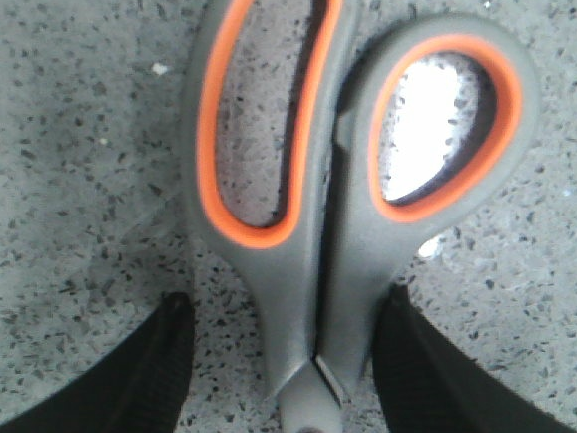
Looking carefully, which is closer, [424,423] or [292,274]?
[424,423]

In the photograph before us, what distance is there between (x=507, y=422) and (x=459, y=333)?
2.41 inches

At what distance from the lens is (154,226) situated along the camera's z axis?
12.5 centimetres

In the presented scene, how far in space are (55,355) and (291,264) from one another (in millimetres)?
67

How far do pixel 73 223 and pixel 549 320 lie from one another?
0.404 ft

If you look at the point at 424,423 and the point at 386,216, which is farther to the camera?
the point at 386,216

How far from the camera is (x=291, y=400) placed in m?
0.127

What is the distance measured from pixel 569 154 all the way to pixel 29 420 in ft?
0.406

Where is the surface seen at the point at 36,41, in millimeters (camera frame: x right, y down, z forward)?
(-60, -42, 116)

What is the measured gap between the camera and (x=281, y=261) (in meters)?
0.120

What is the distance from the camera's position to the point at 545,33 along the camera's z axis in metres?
0.116

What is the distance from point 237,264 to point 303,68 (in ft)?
0.165

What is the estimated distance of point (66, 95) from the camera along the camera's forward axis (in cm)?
11.9

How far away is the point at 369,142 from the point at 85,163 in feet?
0.229

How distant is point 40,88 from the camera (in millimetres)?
118

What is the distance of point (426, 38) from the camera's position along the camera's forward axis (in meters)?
0.111

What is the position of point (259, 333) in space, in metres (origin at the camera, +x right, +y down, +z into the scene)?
(-0.007, 0.030, 0.127)

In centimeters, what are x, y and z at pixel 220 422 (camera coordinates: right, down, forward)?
(-1.8, 5.4, 13.5)

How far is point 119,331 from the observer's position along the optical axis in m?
0.130

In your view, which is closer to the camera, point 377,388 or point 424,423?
point 424,423

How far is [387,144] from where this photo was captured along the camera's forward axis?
0.397ft
